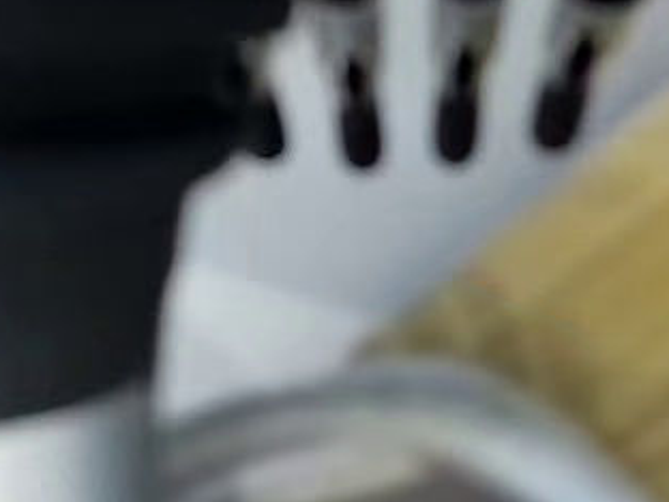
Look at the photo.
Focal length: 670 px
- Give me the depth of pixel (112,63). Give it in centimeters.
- That's 8.2cm.
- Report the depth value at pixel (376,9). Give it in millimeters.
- Roughly 131mm from the viewpoint.
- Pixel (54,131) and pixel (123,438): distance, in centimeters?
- Roughly 6.7cm in a straight line.
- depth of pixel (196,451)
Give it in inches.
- 7.8in or so.
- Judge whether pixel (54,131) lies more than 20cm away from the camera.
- No
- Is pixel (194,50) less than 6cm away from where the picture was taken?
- No
